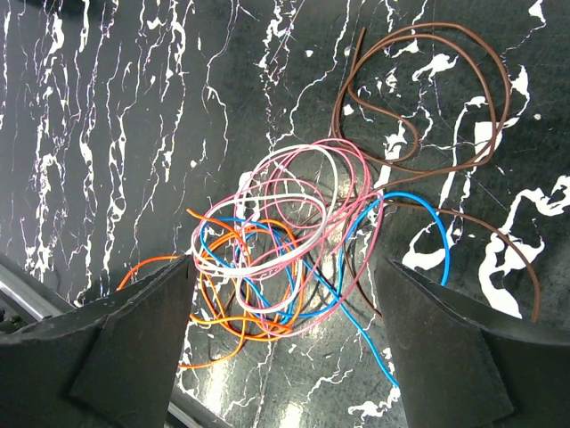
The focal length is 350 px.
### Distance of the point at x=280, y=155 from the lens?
242 mm

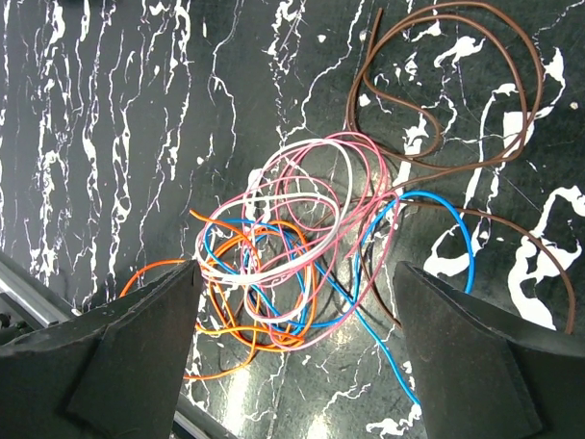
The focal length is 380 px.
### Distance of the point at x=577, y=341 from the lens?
68 mm

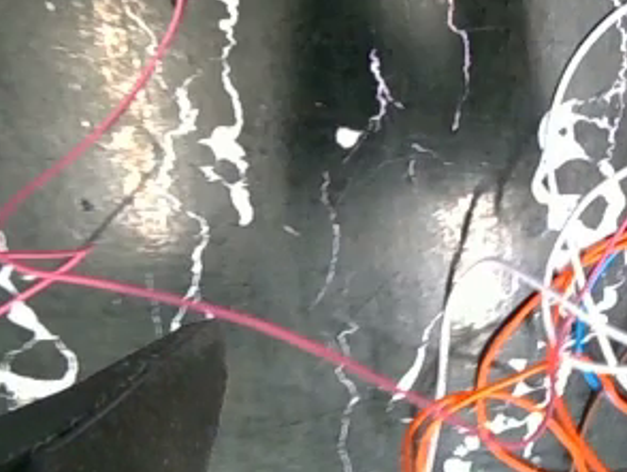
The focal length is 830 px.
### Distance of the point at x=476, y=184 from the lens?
220 mm

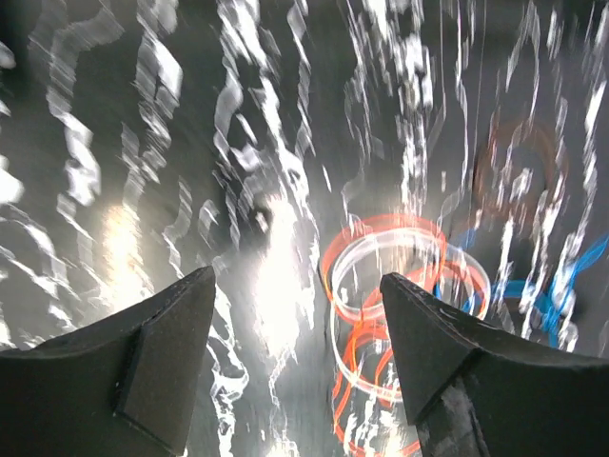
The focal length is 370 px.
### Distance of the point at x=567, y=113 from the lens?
334 mm

